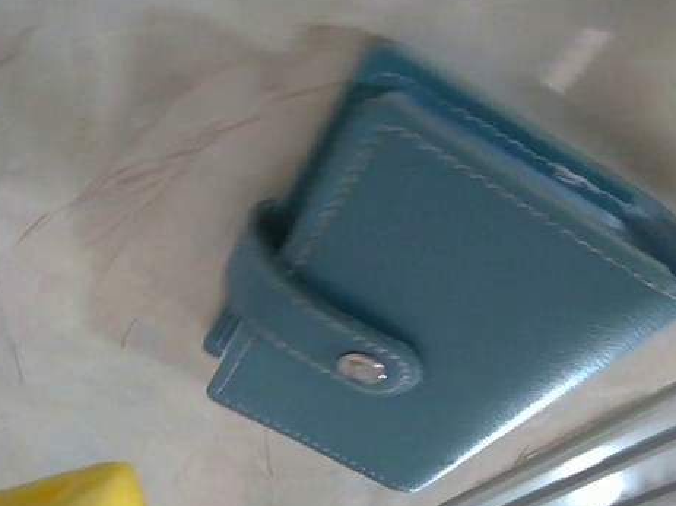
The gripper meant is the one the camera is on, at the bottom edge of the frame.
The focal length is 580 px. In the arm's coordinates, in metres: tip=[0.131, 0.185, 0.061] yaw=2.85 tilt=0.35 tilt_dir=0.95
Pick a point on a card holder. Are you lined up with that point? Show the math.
Card holder: pixel (469, 312)
Going straight down, the gripper lands at: (442, 332)
Error right in the image ≈ 0.006 m
Error up in the image ≈ 0.006 m
Image right, in the arm's axes = (cos(yaw), sin(yaw)) = (cos(2.85), sin(2.85)) = (-0.958, 0.287)
Image up, in the arm's axes = (-sin(yaw), cos(yaw)) = (-0.287, -0.958)
Move = error right × image right + error up × image up = 0.006 × (-0.958, 0.287) + 0.006 × (-0.287, -0.958) = (-0.007, -0.004) m
New position = tip + move = (0.131, 0.185) + (-0.007, -0.004) = (0.124, 0.181) m
Length of the move = √((-0.007)² + (-0.004)²) = 0.008 m
Lined up (within 0.02 m)? 0.008 < 0.02, so yes
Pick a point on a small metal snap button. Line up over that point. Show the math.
Small metal snap button: pixel (358, 369)
Going straight down, the gripper lands at: (442, 332)
Error right in the image ≈ -0.017 m
Error up in the image ≈ -0.009 m
Image right, in the arm's axes = (cos(yaw), sin(yaw)) = (cos(2.85), sin(2.85)) = (-0.958, 0.287)
Image up, in the arm's axes = (-sin(yaw), cos(yaw)) = (-0.287, -0.958)
Move = error right × image right + error up × image up = -0.017 × (-0.958, 0.287) + (-0.009) × (-0.287, -0.958) = (0.019, 0.004) m
New position = tip + move = (0.131, 0.185) + (0.019, 0.004) = (0.150, 0.189) m
Length of the move = √(0.019² + 0.004²) = 0.019 m
Lined up already (within 0.02 m)? 0.019 < 0.02, so yes
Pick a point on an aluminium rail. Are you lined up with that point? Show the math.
Aluminium rail: pixel (613, 460)
Going straight down, the gripper lands at: (442, 332)
Error right in the image ≈ 0.055 m
Error up in the image ≈ -0.087 m
Image right, in the arm's axes = (cos(yaw), sin(yaw)) = (cos(2.85), sin(2.85)) = (-0.958, 0.287)
Image up, in the arm's axes = (-sin(yaw), cos(yaw)) = (-0.287, -0.958)
Move = error right × image right + error up × image up = 0.055 × (-0.958, 0.287) + (-0.087) × (-0.287, -0.958) = (-0.028, 0.099) m
New position = tip + move = (0.131, 0.185) + (-0.028, 0.099) = (0.103, 0.284) m
Length of the move = √((-0.028)² + 0.099²) = 0.103 m
Lined up (within 0.02 m)? 0.103 ≥ 0.02, so no
